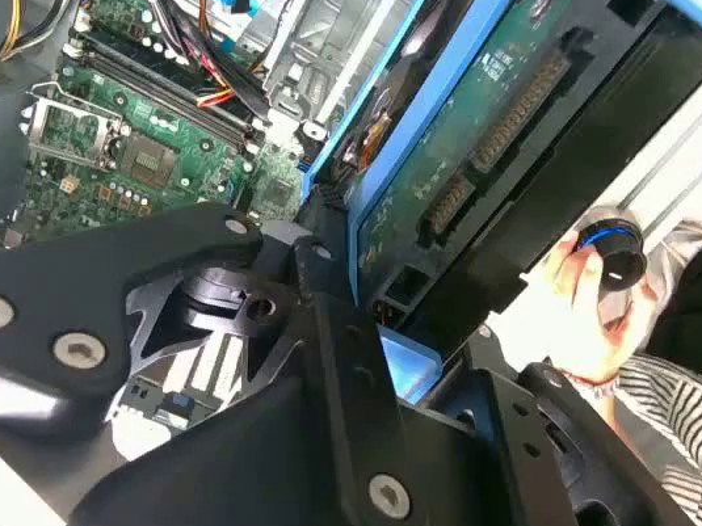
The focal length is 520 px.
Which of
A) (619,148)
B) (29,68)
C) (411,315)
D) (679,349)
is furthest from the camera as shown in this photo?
(679,349)

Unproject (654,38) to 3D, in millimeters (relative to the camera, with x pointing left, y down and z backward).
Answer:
(-50, -37, -86)

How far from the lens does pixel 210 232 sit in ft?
0.333

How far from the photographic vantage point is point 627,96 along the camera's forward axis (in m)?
0.090

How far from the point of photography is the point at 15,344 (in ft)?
0.197

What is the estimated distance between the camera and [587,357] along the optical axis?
0.488 m

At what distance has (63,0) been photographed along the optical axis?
0.375 metres

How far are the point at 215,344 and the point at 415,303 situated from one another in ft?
1.385

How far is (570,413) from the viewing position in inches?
4.30

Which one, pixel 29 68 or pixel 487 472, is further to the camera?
pixel 29 68

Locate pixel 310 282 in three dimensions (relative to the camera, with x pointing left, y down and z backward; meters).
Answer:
(0.009, 0.004, -0.113)

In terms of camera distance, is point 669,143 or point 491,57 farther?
point 669,143

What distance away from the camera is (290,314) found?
0.108 m

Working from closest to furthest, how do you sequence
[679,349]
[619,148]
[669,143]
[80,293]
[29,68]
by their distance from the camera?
[80,293]
[619,148]
[29,68]
[669,143]
[679,349]

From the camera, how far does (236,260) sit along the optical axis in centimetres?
10.7

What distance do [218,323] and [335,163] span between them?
106mm

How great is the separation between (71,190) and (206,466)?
45.1 centimetres

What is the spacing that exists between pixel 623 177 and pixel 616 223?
0.042 meters

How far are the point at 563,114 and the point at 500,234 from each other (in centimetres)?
2.5

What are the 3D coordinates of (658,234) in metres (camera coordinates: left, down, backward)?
(-0.289, -0.027, -0.494)

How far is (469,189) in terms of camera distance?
0.105 meters

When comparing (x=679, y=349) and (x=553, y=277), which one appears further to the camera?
(x=679, y=349)
